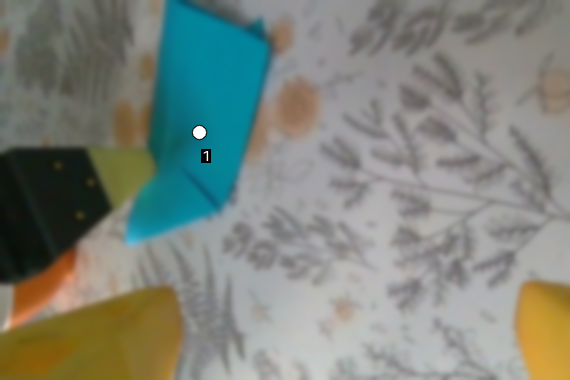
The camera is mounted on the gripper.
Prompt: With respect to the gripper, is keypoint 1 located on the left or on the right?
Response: Left.

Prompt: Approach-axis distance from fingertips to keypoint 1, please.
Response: 168 mm.

